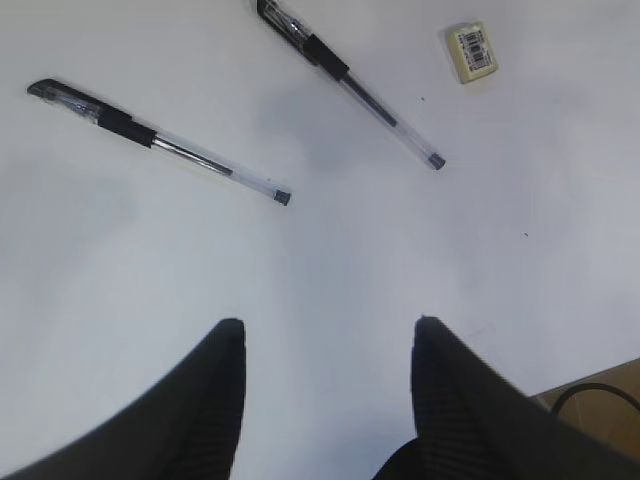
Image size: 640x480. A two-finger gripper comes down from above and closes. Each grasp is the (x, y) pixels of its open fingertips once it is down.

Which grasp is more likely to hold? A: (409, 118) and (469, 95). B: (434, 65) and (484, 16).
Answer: B

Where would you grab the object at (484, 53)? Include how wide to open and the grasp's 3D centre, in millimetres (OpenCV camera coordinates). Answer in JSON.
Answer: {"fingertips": [[438, 66], [498, 44]], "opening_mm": 43, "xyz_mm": [94, -107, 314]}

